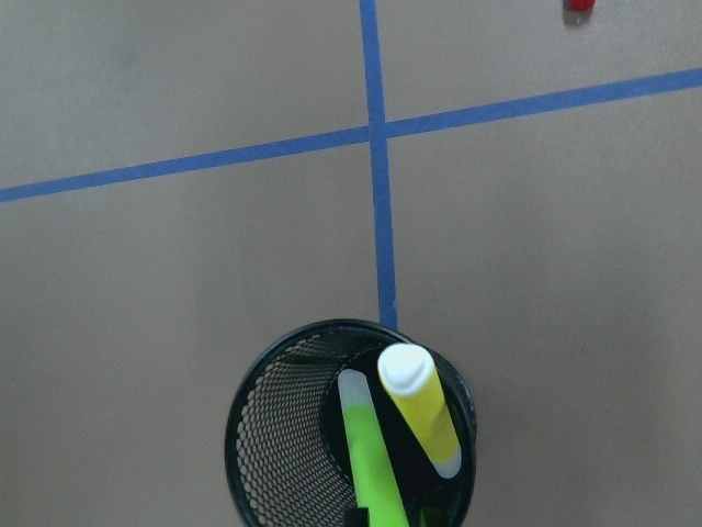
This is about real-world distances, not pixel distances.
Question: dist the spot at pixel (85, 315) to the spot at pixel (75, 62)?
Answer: 19.3 centimetres.

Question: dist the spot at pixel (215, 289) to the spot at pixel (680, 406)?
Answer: 25.2 centimetres.

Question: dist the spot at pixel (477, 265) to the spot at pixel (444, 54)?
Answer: 12.6 centimetres.

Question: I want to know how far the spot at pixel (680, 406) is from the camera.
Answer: 23.1 centimetres.

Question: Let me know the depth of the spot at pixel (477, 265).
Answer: 26.8 centimetres.

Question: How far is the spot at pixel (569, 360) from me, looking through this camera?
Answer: 24.8 centimetres.

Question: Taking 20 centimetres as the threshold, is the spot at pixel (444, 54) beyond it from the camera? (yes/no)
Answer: Yes.

